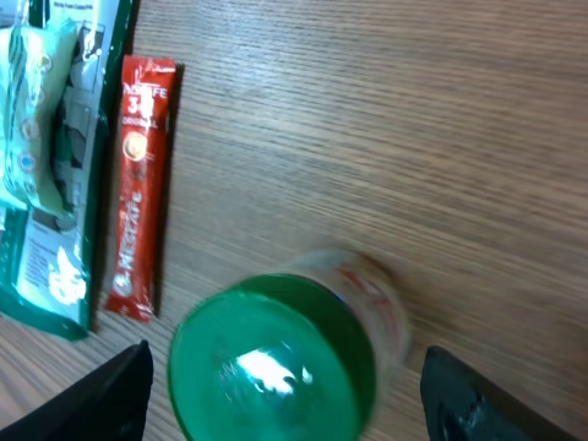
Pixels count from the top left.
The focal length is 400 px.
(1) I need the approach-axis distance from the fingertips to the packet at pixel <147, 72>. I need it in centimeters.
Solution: 16.3 cm
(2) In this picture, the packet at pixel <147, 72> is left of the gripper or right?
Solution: left
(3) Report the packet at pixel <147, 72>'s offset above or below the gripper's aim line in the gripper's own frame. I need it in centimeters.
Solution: up by 5.4 cm
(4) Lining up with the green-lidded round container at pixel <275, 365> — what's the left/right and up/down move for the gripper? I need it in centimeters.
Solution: left by 0.3 cm; down by 1.1 cm
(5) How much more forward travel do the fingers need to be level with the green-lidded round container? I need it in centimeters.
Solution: 1.1 cm
